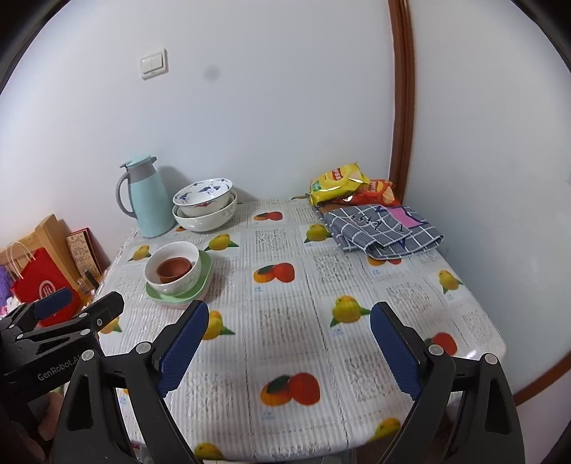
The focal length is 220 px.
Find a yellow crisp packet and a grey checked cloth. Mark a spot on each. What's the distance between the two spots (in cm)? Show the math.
Yellow crisp packet: pixel (342, 181), depth ~ 60.3 cm
Grey checked cloth: pixel (393, 232), depth ~ 49.4 cm
Gap in the image plane ~ 18.4 cm
Depth gap = 60.3 - 49.4 = 10.9 cm
Distance = sqrt(gap in the image plane**2 + depth gap**2) = sqrt(18.4**2 + 10.9**2) = 21.4 cm
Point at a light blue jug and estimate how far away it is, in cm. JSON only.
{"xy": [151, 205], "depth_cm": 53.4}
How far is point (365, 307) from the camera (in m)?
0.368
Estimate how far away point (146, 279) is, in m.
0.340
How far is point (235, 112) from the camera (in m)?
0.559
